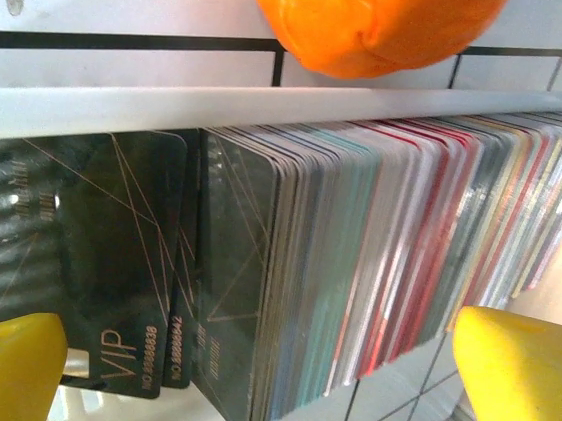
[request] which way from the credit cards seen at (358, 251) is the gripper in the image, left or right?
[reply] Left
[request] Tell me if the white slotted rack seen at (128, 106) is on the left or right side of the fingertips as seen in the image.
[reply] Left
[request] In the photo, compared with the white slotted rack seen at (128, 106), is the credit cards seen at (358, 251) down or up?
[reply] Down
